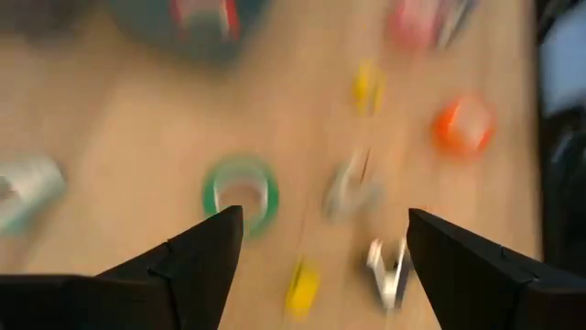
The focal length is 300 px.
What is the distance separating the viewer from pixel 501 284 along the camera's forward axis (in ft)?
0.20

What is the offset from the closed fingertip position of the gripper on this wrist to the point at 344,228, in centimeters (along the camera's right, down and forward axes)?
(3.4, 3.6, 16.0)

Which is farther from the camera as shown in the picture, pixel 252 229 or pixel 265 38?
pixel 265 38

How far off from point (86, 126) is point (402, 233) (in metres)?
0.29

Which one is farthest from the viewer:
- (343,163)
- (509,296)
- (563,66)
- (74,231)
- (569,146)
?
(563,66)

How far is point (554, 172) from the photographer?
14.12 inches

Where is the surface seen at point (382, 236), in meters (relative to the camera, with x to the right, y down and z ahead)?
(0.081, 0.064, 0.278)

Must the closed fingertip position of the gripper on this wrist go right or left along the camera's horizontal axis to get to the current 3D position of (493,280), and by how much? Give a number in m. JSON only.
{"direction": "right", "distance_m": 0.033}

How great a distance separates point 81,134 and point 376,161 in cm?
25.8

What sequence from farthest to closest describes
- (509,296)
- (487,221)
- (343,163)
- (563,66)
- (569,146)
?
(563,66) > (569,146) > (487,221) > (343,163) > (509,296)

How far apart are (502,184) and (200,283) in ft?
1.21

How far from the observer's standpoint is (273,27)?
301 mm

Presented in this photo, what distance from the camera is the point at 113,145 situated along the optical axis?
0.767ft

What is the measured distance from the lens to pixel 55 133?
8.85 inches

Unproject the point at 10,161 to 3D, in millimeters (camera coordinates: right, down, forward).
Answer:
(-206, -5, 212)

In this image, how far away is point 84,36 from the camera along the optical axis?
9.77 inches

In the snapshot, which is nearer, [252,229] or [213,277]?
[213,277]

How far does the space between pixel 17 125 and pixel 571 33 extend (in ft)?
2.21

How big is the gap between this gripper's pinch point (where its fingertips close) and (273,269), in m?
0.15

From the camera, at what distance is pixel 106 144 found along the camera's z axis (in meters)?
0.23

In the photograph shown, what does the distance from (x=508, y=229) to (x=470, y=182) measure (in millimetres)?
67

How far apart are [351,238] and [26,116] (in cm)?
27.8

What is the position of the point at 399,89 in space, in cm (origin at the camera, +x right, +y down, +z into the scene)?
(11.5, -8.7, 32.7)

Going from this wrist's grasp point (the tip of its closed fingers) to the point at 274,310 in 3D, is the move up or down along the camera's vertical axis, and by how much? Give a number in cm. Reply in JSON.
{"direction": "down", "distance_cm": 9.5}

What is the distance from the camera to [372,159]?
295mm

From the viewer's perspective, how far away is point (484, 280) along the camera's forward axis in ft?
0.22
